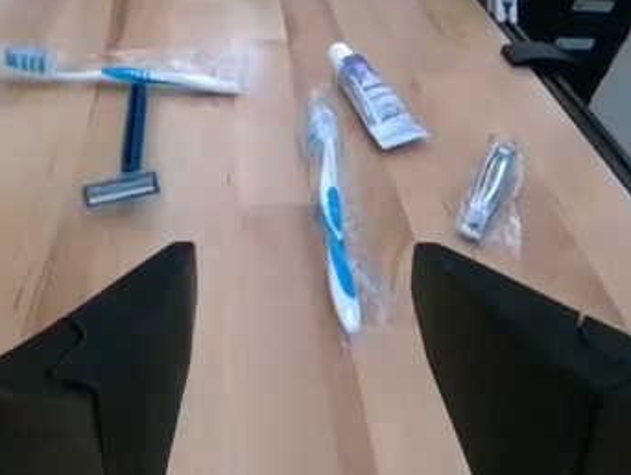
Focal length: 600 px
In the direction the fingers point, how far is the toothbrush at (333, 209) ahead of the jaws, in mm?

192 mm.

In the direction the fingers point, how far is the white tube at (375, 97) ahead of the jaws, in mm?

285 mm.

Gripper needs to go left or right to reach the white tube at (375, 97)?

From what I can see, right.

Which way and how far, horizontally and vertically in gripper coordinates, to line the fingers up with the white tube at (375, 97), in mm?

In the end effector's frame, pointing the fingers straight at the white tube at (375, 97) calls for a shift of 68 mm right and 33 mm down.

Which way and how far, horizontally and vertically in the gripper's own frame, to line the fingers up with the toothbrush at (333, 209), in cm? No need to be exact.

Move the gripper 3 cm right and 7 cm down.

